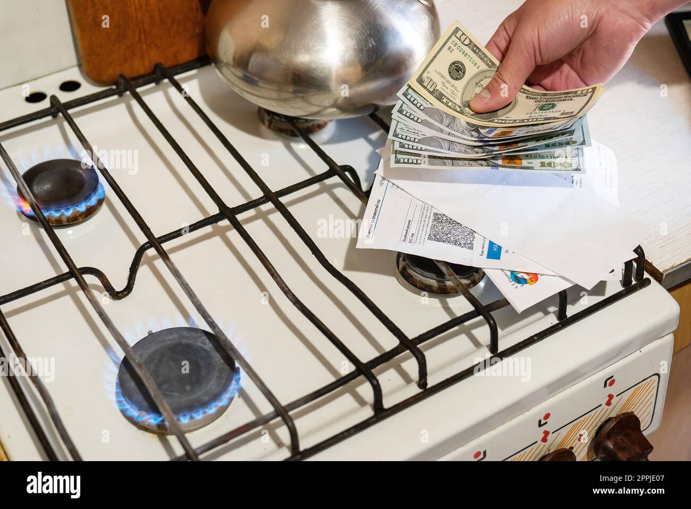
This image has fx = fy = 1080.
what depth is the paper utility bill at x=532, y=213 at 85.0 centimeters
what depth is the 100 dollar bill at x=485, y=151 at 87.5 centimeters
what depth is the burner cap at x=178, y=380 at 75.3 centimeters
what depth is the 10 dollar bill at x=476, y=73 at 92.9 centimeters
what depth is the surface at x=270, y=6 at 87.9 centimeters
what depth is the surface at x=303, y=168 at 92.9 centimeters
